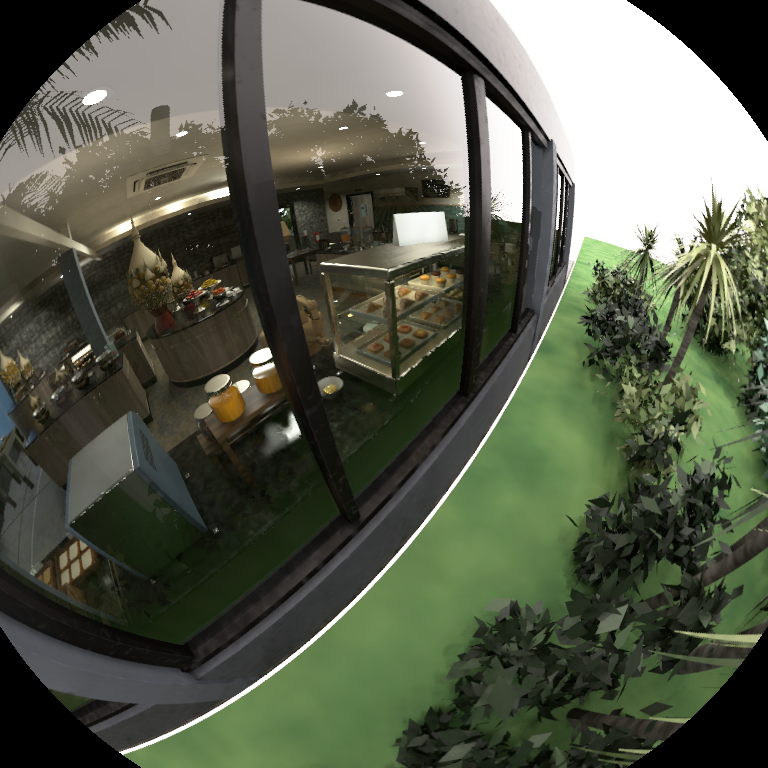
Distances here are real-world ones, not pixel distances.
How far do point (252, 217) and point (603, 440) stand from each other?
3076mm

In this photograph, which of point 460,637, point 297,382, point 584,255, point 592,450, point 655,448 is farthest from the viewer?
point 584,255

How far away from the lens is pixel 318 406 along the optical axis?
64.8 cm

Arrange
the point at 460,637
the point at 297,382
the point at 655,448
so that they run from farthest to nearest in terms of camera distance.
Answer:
the point at 655,448, the point at 460,637, the point at 297,382

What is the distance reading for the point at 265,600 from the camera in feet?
2.467

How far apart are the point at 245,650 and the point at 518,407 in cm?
289.8

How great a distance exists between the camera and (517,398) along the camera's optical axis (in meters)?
2.700

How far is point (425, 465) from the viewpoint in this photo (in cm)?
131.3

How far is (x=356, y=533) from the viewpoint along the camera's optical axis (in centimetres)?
103.9

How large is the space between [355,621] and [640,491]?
2304 millimetres

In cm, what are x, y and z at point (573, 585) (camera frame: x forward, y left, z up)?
(117.2, -128.0, -136.1)

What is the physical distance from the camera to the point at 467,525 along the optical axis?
171.3 cm

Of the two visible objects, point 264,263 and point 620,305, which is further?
point 620,305

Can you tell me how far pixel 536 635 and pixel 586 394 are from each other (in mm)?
2791

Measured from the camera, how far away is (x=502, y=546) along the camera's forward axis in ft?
5.046

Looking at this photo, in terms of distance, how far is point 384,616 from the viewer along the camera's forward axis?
1254 millimetres

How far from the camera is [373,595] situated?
1.374 meters

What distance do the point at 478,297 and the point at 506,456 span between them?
1526 millimetres

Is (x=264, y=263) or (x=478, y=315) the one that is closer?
(x=264, y=263)

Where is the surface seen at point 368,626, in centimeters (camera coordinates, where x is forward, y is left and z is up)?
(120.3, 9.4, -147.6)

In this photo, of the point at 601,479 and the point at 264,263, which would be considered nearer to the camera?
the point at 264,263

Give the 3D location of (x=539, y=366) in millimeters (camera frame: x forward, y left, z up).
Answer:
(3116, -1992, 224)

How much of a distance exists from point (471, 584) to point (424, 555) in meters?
0.382
